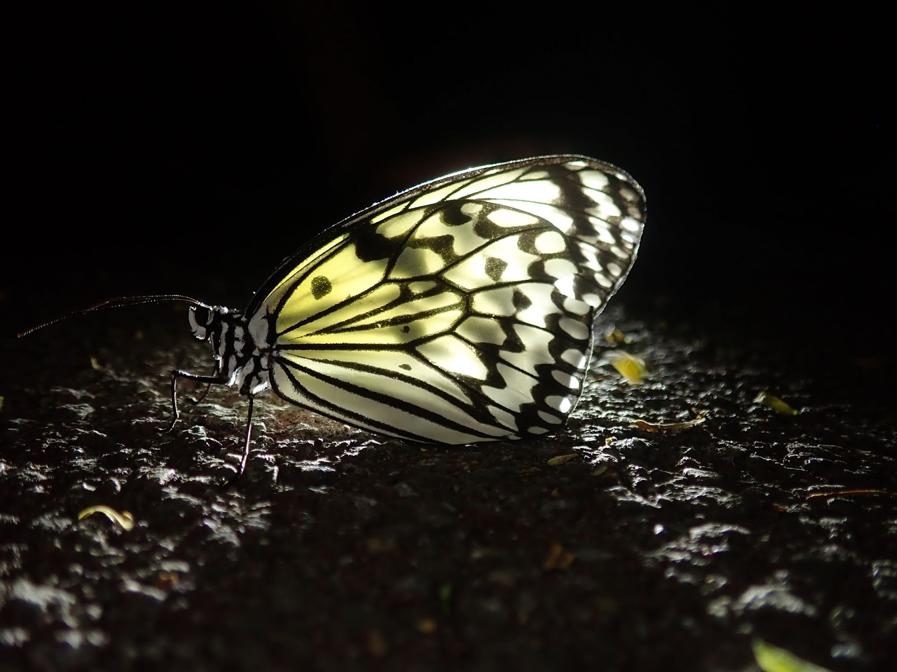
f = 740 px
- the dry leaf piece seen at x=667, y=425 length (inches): 0.5
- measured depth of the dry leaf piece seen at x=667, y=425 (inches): 5.0
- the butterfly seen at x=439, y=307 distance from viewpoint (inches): 4.7
